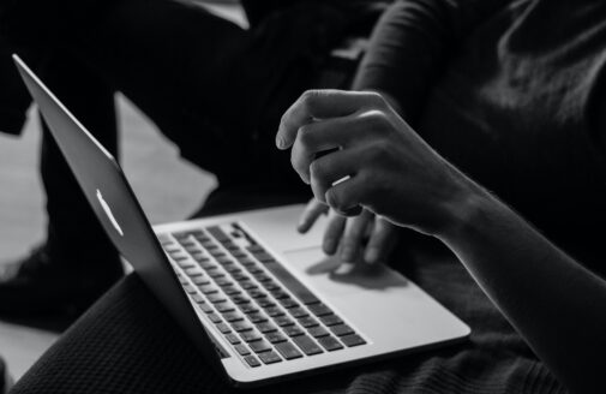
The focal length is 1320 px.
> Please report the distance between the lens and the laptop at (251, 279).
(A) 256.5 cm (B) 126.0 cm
B
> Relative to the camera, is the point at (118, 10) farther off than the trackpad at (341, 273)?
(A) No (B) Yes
B
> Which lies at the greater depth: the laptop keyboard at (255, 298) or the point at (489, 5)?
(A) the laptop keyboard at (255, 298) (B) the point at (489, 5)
B
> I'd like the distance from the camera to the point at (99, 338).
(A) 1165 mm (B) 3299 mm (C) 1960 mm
A
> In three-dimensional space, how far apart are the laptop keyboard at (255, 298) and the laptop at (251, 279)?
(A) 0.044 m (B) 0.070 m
A
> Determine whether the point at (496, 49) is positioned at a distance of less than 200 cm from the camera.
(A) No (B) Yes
B
